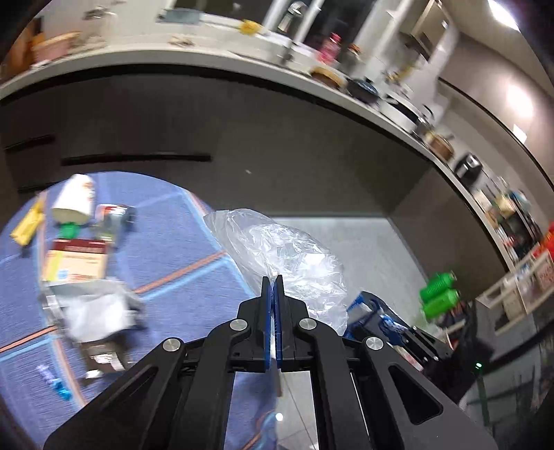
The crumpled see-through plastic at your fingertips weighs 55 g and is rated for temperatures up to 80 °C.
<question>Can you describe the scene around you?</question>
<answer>I am in a kitchen with a curved counter above dark cabinets, with pans and other kitchenware on it. On the left is a table with a blue striped cloth and several small items on top. My black gripper is in front, with a crumpled see-through plastic sheet at its fingertips.</answer>
<question>So how much further back is point (416, 123) than the worktop near (166, 249), then?</question>
<answer>around 843 millimeters</answer>
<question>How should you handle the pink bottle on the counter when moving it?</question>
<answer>Keep it upright and grip gently.</answer>
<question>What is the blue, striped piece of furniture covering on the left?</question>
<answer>Tablecloth</answer>
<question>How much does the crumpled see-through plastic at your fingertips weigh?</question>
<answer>55 g</answer>
